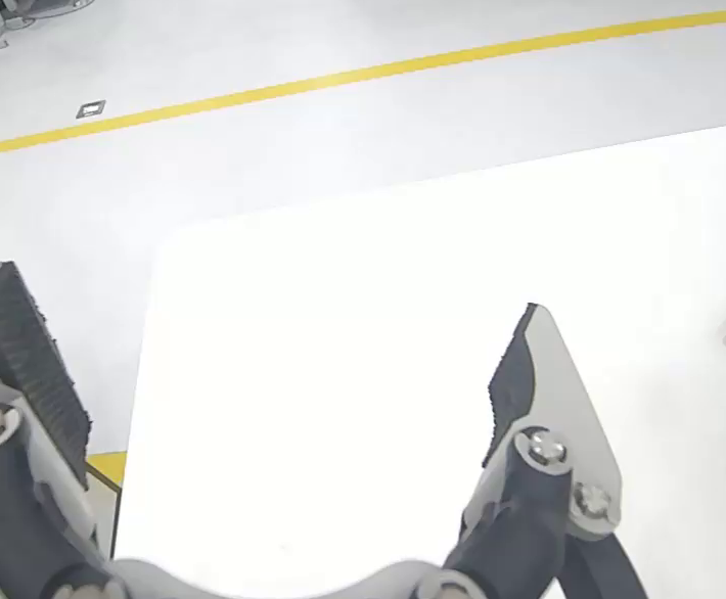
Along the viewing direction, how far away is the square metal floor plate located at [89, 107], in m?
1.93
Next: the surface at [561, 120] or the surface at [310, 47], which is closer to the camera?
surface at [561, 120]
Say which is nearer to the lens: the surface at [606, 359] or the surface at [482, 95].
surface at [606, 359]
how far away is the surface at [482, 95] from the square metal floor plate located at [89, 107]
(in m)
1.61
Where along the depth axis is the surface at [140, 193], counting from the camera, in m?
1.54
